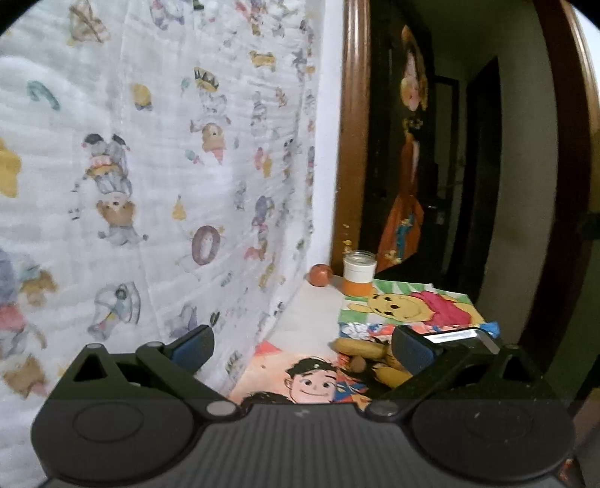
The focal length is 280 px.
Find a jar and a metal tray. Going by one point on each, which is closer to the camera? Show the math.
Jar: pixel (359, 263), depth ~ 69.5 cm
Metal tray: pixel (478, 339), depth ~ 49.5 cm
Depths: 49.5 < 69.5
Answer: metal tray
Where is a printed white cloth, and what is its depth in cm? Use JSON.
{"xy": [157, 127], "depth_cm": 15.4}
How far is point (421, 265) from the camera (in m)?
1.69
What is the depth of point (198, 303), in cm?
23.5
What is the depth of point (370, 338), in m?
0.54
